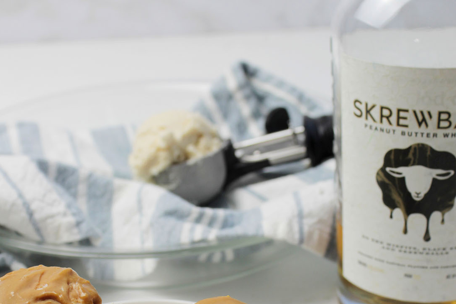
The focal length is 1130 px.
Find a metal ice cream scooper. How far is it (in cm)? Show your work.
Location: (249, 156)
Endpoints: (162, 186), (332, 126)
Size in pixels = sqrt((332 - 162)**2 + (186 - 126)**2) = 180 px
True size ~ 11.9 cm
Distance from the camera = focal length * true size / size in pixels = 1130 * 11.9 / 180 = 74.7 cm
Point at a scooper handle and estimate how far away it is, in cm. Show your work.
Location: (283, 147)
Endpoints: (227, 164), (333, 132)
Size in pixels = sqrt((333 - 227)**2 + (164 - 132)**2) = 111 px
True size ~ 7.4 cm
Distance from the camera = focal length * true size / size in pixels = 1130 * 7.4 / 111 = 75.3 cm
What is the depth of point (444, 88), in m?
0.541
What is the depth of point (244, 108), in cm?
84.3
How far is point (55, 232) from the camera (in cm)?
66.3
